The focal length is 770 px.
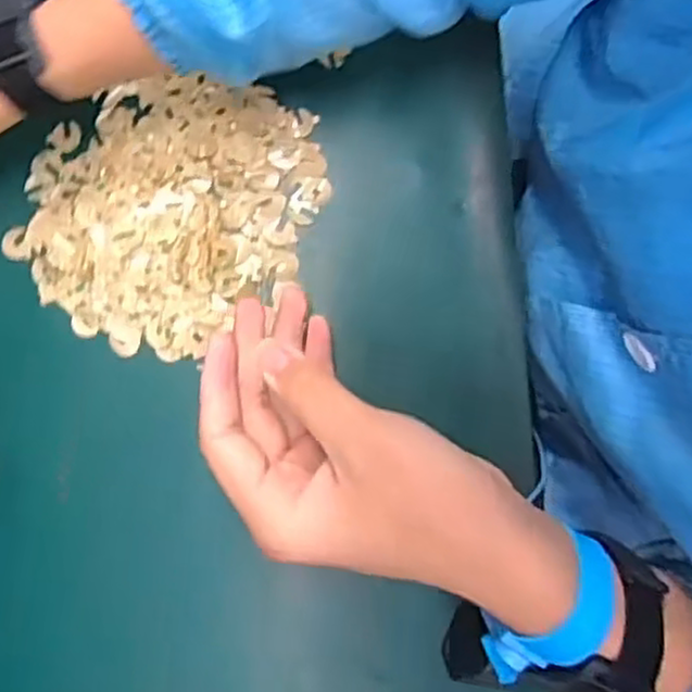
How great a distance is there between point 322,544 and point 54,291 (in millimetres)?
220

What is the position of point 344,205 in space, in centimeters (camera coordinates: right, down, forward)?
(-0.1, -8.3, 44.4)

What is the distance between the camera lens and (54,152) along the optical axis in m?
0.435

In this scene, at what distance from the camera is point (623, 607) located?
1.146ft

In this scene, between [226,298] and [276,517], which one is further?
[226,298]

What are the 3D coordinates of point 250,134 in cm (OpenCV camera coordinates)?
(-5.6, -12.3, 43.3)

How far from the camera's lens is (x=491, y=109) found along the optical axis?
46.8 cm

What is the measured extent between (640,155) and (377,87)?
0.597 ft

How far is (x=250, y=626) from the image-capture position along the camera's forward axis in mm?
471

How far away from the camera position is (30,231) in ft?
1.409

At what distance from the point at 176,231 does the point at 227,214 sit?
0.100 feet

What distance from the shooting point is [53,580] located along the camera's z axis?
1.494ft

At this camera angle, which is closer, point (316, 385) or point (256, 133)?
point (316, 385)

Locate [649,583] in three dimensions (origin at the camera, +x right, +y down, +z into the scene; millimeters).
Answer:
(126, 95, 355)

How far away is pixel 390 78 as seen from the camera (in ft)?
1.476

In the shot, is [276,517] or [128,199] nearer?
[276,517]

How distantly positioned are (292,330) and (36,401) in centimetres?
18.8

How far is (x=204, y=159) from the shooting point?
43.6cm

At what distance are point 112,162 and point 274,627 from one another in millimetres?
280

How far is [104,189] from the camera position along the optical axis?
42.6 cm

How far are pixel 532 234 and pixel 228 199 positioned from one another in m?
0.183
